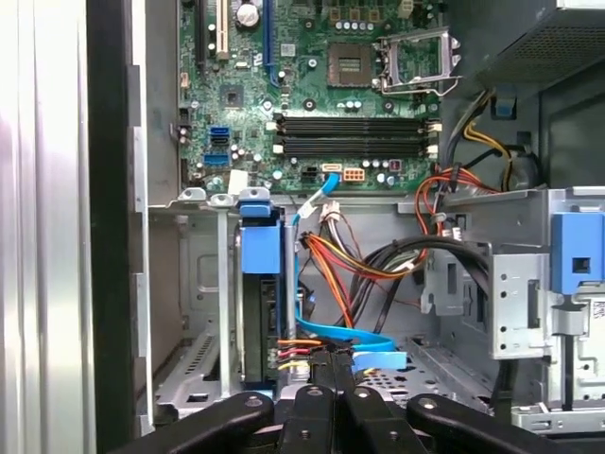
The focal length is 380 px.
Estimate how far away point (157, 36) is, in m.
0.29
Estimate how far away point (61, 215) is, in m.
0.19
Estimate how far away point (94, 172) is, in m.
0.19
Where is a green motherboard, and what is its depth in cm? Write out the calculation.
Location: (242, 96)
Endpoints: (180, 96), (437, 96)
Apparent size = 437 − 180 = 257 px
Real size ≈ 24.0 cm
Depth = focal length × real size ÷ apparent size = 380 × 24.0 ÷ 257 = 35.5 cm
